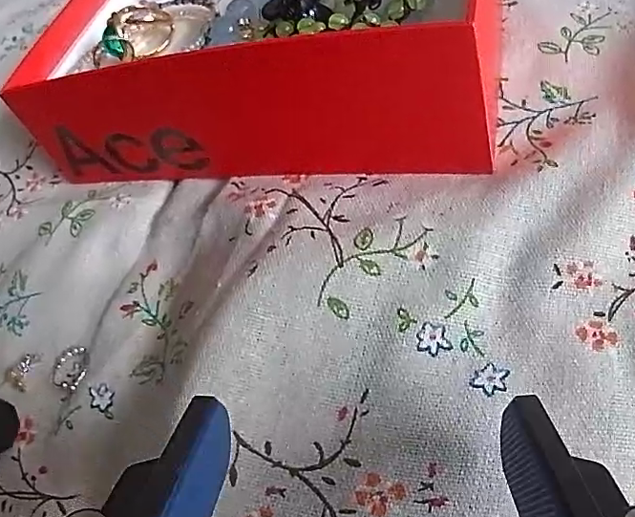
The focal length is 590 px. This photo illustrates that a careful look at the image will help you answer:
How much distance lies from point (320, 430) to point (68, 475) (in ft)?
0.269

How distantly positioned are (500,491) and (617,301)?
0.061 meters

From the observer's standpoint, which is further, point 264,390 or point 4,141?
point 4,141

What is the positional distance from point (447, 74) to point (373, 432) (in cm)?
9.4

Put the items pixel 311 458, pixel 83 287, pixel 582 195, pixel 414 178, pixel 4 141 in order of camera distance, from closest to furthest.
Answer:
pixel 311 458 < pixel 582 195 < pixel 414 178 < pixel 83 287 < pixel 4 141

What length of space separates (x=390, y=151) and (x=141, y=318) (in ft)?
0.321

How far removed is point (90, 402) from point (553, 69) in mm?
199

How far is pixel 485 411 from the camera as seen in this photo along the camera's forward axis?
0.135 m

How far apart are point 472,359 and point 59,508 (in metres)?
0.127

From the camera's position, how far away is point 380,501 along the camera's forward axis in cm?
12.7

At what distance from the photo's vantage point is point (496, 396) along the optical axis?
137mm

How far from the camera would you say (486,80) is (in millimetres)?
155

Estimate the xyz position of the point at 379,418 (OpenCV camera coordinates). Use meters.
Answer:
(0.015, 0.039, 0.141)

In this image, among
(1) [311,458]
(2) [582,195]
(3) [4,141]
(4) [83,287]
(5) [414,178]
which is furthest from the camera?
(3) [4,141]

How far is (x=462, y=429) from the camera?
0.134 metres

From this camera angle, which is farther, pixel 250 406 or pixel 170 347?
pixel 170 347

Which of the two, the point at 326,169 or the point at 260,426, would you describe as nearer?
the point at 260,426

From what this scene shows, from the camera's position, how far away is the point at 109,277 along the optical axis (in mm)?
204

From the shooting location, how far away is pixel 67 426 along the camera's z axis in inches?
6.73

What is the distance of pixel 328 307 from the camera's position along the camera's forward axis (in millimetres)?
161

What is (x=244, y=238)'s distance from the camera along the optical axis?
186 mm

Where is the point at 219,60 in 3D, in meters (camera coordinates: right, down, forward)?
(-0.029, -0.057, 0.163)

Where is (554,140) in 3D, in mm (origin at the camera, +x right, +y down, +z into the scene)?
(75, -38, 175)
